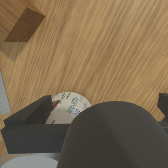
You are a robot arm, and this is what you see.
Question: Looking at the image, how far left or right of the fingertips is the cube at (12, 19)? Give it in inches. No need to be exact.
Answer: 4 to the left

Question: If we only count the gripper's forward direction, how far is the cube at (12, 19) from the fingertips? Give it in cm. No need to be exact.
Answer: 3

